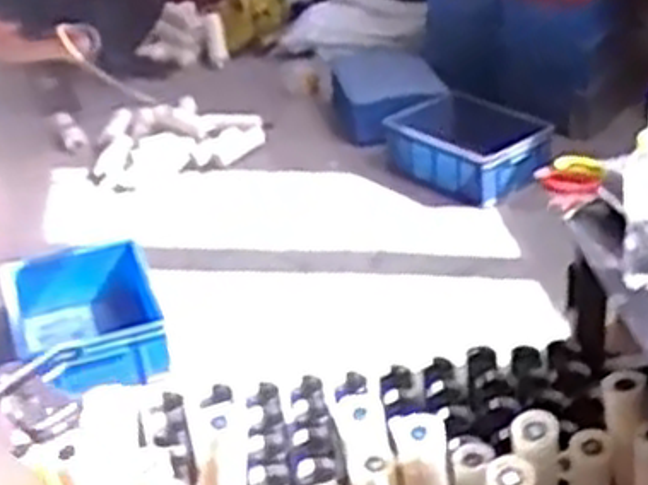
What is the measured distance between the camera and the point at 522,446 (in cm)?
158.2

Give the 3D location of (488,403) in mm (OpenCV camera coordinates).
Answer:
(282, 279, 2008)

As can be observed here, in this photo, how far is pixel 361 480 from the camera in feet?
5.432

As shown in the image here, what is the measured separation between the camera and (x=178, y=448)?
75.52 inches

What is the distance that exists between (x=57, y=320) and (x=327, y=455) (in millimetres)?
1049

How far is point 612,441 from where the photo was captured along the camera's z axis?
5.472 feet

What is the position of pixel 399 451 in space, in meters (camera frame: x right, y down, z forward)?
(0.106, 0.295, 1.648)

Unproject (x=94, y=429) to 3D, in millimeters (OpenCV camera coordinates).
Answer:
(-320, 267, 1731)

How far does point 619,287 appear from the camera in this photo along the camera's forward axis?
169.0 centimetres

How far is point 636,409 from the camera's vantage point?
163.8 centimetres

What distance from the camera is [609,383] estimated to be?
5.356 ft

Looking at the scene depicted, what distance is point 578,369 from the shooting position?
6.612 ft

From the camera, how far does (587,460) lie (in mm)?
1691
